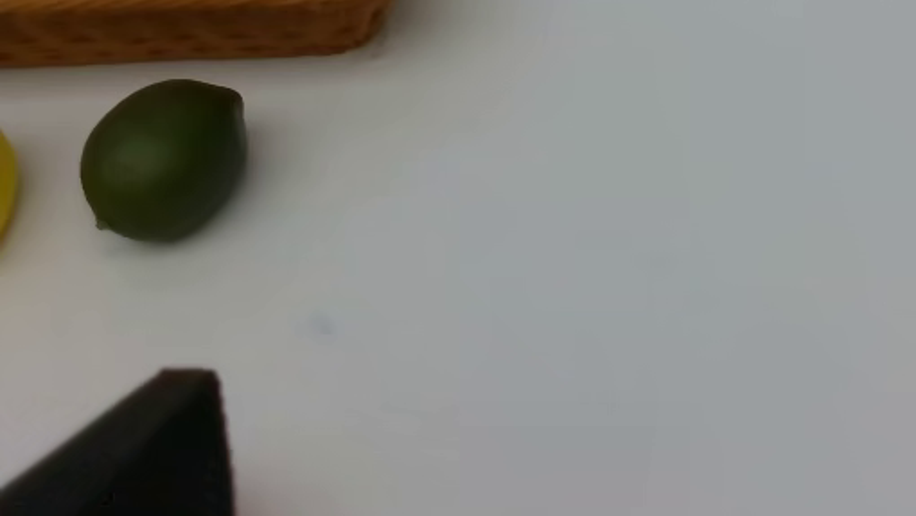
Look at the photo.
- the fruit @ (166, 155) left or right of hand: Left.
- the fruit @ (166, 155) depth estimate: 44.4cm.
